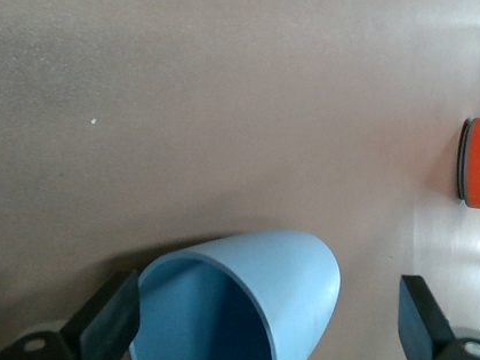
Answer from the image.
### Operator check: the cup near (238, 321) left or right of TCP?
To reach the cup near (238, 321), the hand has to go left.

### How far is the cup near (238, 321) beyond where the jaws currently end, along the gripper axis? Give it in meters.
Along the tool axis, the cup near (238, 321) sits beyond the tool tip by 0.062 meters.

